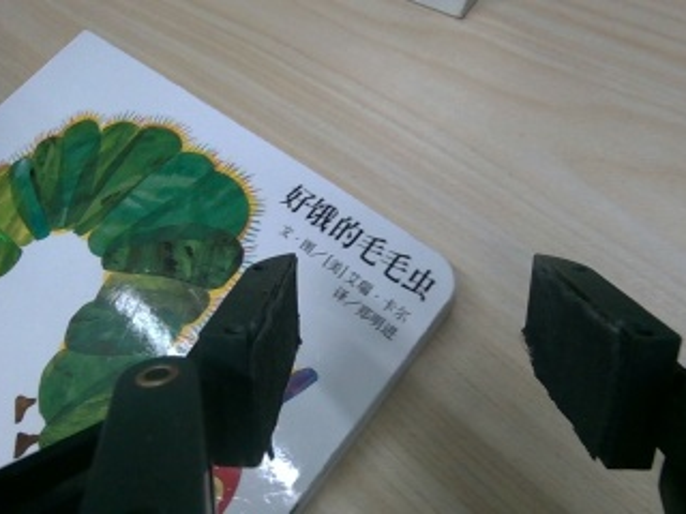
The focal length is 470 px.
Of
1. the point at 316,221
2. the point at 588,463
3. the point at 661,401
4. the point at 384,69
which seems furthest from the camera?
the point at 384,69

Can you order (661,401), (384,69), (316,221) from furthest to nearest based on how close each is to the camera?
(384,69), (316,221), (661,401)

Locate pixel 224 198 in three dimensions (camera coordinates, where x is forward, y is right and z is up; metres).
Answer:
(0.157, -0.039, 0.020)

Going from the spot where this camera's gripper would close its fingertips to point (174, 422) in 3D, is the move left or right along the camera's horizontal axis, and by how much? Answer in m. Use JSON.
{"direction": "left", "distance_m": 0.036}

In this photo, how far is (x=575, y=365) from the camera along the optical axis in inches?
2.94

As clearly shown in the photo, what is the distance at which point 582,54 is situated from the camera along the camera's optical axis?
0.499ft

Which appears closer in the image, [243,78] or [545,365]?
[545,365]

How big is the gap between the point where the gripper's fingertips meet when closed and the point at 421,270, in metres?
0.022

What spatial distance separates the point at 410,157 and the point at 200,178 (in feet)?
0.233

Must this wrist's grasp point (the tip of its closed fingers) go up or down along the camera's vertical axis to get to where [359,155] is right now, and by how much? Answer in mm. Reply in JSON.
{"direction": "up", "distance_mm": 40}

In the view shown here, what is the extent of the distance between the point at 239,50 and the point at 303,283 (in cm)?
10.6

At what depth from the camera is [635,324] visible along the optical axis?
0.064 meters

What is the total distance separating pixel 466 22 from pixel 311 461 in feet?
0.514

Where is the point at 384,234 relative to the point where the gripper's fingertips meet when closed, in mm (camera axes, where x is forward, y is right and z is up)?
(28, -3, 13)

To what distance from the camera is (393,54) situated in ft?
0.556

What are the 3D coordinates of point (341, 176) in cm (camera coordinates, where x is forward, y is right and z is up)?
(15.4, 0.0, 2.6)

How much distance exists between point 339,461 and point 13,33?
0.239 meters

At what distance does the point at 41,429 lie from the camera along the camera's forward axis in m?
0.136

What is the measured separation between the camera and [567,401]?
0.078 metres

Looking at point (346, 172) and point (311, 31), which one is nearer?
point (346, 172)

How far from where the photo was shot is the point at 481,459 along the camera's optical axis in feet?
0.370

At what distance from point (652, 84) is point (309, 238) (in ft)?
0.394

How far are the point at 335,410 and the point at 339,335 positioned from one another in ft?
0.067

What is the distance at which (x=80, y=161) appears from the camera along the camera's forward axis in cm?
17.4

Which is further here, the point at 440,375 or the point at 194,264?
the point at 194,264

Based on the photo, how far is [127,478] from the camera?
0.159 ft

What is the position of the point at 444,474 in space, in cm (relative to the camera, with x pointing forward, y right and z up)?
(11.3, 2.5, -5.4)
